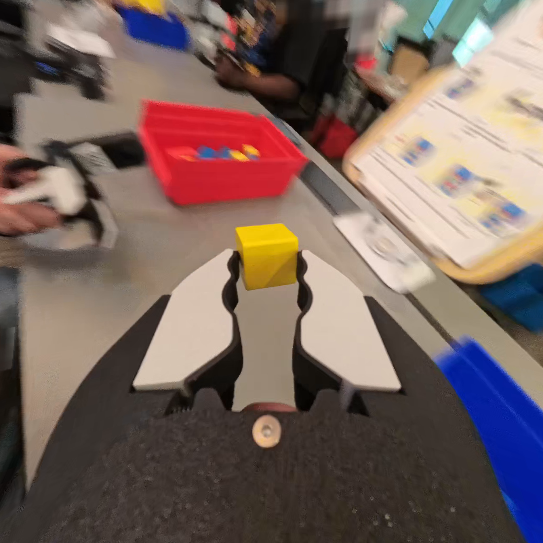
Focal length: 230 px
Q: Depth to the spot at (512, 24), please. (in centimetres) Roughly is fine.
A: It's 36 cm away.
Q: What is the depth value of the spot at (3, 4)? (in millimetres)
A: Approximately 936 mm.
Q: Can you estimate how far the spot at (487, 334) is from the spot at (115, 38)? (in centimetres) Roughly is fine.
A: It comes to 169 cm.
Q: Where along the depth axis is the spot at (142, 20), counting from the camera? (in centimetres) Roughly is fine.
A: I'd estimate 106 cm.
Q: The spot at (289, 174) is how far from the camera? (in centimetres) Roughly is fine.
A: The spot at (289, 174) sits about 52 cm away.
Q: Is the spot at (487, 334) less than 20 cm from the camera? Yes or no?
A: no
